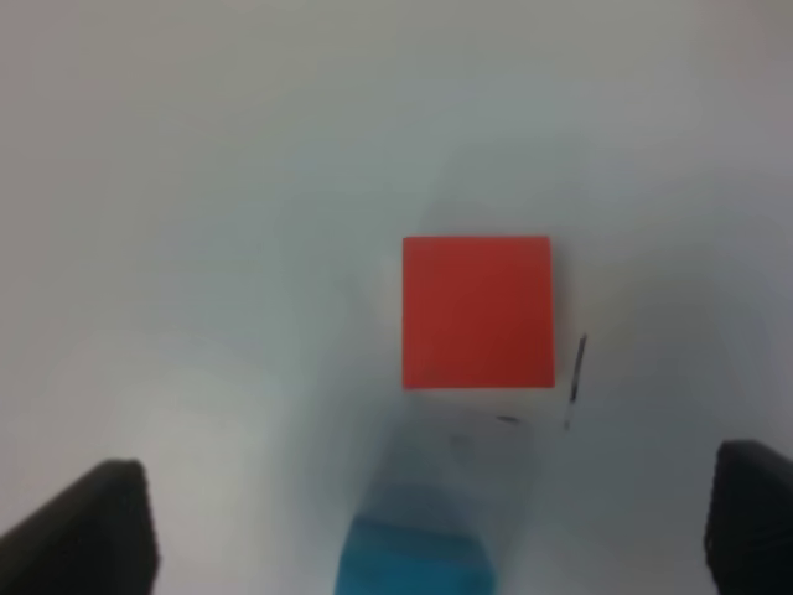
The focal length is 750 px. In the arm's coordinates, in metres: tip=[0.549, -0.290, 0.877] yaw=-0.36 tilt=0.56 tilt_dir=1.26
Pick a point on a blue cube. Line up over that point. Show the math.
Blue cube: pixel (416, 558)
Where the gripper would land: (406, 457)
Offset right in the image ≈ 0.002 m
Offset up in the image ≈ -0.024 m
Image right, in the arm's axes = (cos(yaw), sin(yaw)) = (cos(-0.36), sin(-0.36)) = (0.936, -0.352)
Image up, in the arm's axes = (-sin(yaw), cos(yaw)) = (0.352, 0.936)
Move = offset right × image right + offset up × image up = 0.002 × (0.936, -0.352) + (-0.024) × (0.352, 0.936) = (-0.007, -0.023) m
Target = tip + move = (0.549, -0.290) + (-0.007, -0.023) = (0.542, -0.313) m
Distance to move = √((-0.007)² + (-0.023)²) = 0.024 m
Lined up to begin with (within 0.02 m)? 0.024 ≥ 0.02, so no
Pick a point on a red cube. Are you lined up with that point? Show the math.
Red cube: pixel (477, 314)
Where the gripper would land: (406, 457)
Offset right in the image ≈ 0.018 m
Offset up in the image ≈ 0.038 m
Image right, in the arm's axes = (cos(yaw), sin(yaw)) = (cos(-0.36), sin(-0.36)) = (0.936, -0.352)
Image up, in the arm's axes = (-sin(yaw), cos(yaw)) = (0.352, 0.936)
Move = offset right × image right + offset up × image up = 0.018 × (0.936, -0.352) + 0.038 × (0.352, 0.936) = (0.030, 0.029) m
Target = tip + move = (0.549, -0.290) + (0.030, 0.029) = (0.579, -0.261) m
Distance to move = √(0.030² + 0.029²) = 0.042 m
Lined up (within 0.02 m)? 0.042 ≥ 0.02, so no
